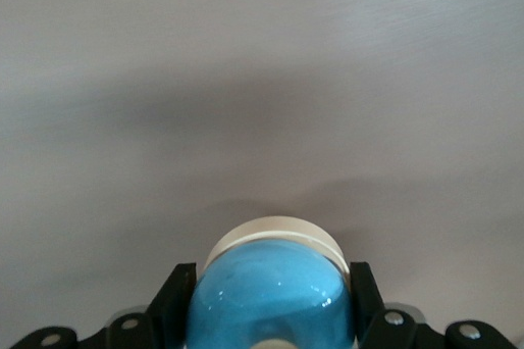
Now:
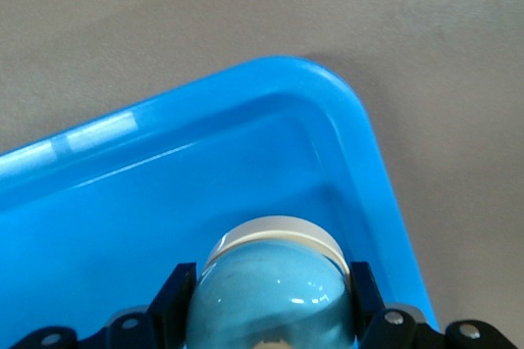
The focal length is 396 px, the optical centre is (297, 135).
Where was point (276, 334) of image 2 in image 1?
moved
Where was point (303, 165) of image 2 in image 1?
out of view
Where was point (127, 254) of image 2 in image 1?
out of view
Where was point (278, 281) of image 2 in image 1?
moved
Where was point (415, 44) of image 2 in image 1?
out of view
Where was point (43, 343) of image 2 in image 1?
on the gripper
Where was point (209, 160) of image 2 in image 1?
out of view
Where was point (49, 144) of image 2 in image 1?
out of view
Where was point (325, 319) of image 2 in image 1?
moved
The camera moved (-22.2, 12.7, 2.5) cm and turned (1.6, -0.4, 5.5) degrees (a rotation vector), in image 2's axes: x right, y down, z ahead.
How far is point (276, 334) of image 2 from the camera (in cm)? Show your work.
Match in image 1: it moved, so can't triangulate
Depth by eye ≈ 11.7 cm
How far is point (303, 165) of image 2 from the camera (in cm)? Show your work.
Match in image 1: out of view, so can't triangulate
Depth by eye ≈ 18.4 cm
